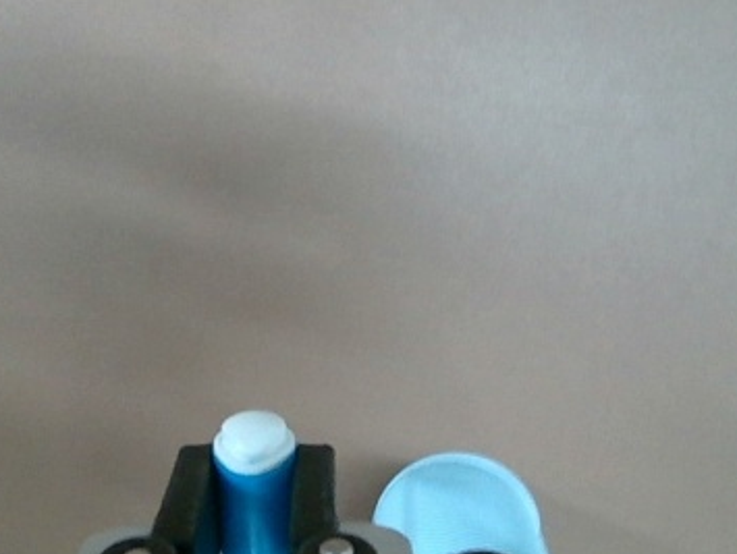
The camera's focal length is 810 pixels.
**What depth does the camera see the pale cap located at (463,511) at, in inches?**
Looks like 15.4 inches.

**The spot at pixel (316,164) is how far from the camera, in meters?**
Around 0.385 meters.

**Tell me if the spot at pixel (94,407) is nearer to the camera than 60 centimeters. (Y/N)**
Y.

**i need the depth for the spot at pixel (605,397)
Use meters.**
0.403 meters or so.

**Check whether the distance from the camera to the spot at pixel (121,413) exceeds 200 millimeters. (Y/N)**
Y.

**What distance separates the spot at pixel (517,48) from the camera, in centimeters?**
Maybe 37.2 centimeters.

